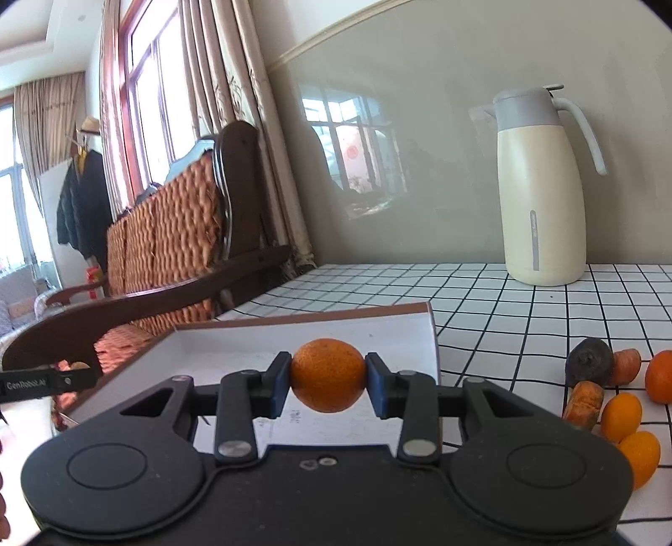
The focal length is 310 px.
farther from lens, the desk at x=525, y=303 or the surface at x=74, y=215: surface at x=74, y=215
measured distance the surface at x=208, y=49 to the desk at x=525, y=303 (cm): 99.6
the surface at x=324, y=309 distance from lens (cm): 47.1
more distant: the surface at x=208, y=49 or the cream jug at x=542, y=189: surface at x=208, y=49
the surface at x=531, y=138 → the cream jug at x=542, y=189 length (cm): 6.8
the surface at x=324, y=309 / the surface at x=206, y=128 distance (cm): 69.7
